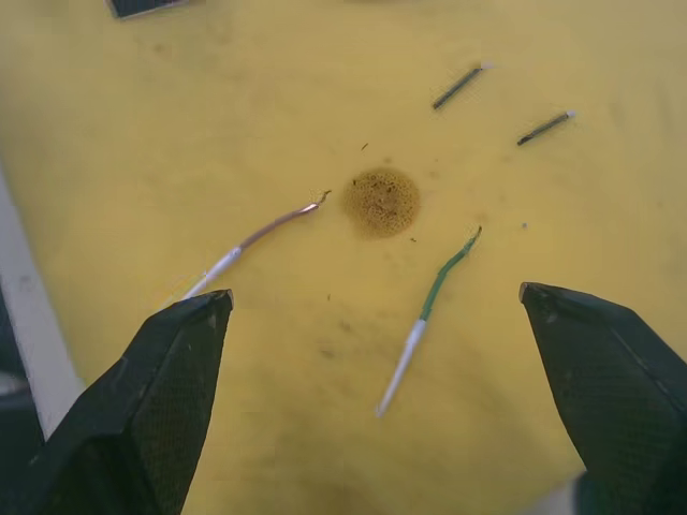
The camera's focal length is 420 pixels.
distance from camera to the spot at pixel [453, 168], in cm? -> 23.0 centimeters
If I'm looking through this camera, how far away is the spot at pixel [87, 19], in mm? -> 236 millimeters
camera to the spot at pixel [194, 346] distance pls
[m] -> 0.080 meters
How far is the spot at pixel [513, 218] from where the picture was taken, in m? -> 0.223 meters
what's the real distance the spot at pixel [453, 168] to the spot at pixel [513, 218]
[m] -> 0.041 meters
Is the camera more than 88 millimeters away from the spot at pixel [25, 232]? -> Yes
